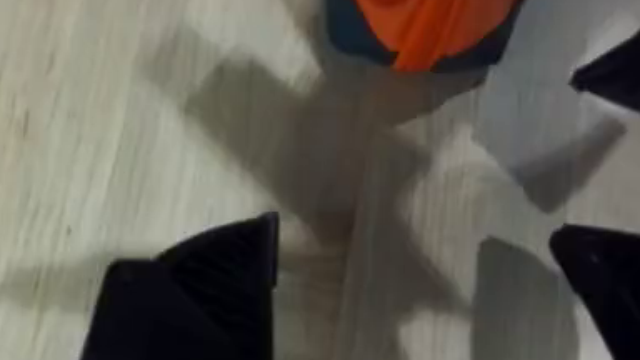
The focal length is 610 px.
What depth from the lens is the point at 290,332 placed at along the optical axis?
244mm

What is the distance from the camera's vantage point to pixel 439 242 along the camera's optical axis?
262mm

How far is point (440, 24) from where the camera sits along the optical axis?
23.1 cm

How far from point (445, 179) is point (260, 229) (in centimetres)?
11.5

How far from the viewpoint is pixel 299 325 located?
0.24 meters

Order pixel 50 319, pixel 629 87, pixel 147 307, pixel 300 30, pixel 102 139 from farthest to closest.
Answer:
1. pixel 300 30
2. pixel 102 139
3. pixel 50 319
4. pixel 629 87
5. pixel 147 307

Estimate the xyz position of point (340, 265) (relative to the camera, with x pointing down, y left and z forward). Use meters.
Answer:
(0.036, -0.009, 0.254)

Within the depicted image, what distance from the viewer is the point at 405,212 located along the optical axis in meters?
0.26

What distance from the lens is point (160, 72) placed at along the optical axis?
0.26 m

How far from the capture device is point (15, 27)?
26.0 cm

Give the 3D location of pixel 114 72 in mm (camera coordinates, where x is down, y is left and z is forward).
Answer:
(-47, 90, 261)

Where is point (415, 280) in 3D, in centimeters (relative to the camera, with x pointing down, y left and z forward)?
(4.2, -4.0, 25.7)

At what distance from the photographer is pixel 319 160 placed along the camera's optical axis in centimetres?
26.4

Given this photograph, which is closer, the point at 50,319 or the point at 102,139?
the point at 50,319

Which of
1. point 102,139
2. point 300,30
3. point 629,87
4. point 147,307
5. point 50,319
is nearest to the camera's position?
point 147,307

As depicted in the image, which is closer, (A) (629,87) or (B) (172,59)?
(A) (629,87)

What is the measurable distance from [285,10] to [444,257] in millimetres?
130

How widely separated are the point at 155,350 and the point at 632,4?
0.28 m

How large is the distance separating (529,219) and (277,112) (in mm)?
119

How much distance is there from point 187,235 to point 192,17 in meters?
0.10

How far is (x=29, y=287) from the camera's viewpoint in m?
0.23

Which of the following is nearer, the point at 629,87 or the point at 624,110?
the point at 629,87

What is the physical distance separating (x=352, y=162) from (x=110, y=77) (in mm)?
111
